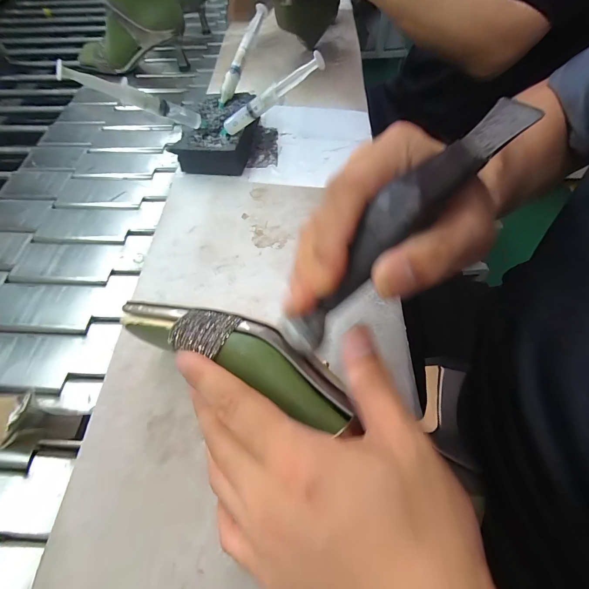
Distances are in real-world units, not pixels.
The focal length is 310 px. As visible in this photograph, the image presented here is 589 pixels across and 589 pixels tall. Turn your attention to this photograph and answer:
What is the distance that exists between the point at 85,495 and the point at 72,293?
240 mm

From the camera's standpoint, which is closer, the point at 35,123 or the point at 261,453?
the point at 261,453

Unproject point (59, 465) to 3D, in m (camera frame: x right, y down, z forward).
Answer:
(-0.203, 0.148, 0.266)

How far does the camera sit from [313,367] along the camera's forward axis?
0.591 feet

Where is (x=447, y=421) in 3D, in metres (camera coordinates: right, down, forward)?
(0.090, 0.075, 0.183)

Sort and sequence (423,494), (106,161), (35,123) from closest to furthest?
(423,494) < (106,161) < (35,123)

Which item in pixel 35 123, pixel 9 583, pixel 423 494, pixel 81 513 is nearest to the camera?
pixel 423 494

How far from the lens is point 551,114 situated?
0.27m

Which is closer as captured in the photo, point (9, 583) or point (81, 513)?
point (81, 513)

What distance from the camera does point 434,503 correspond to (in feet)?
0.39

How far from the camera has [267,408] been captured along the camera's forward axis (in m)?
0.15

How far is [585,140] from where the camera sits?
0.871ft

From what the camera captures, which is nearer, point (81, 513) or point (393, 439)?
point (393, 439)

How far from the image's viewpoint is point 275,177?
0.38 metres

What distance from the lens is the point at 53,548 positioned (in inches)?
7.66

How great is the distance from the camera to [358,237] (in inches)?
5.65

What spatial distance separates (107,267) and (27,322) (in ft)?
0.33

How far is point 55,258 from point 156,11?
0.52 metres

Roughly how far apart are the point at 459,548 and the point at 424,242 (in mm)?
119

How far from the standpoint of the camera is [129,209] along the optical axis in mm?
434

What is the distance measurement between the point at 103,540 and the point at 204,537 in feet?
0.21

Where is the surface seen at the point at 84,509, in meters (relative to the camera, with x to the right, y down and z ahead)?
(-0.139, 0.141, 0.203)

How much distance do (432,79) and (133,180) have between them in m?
0.63
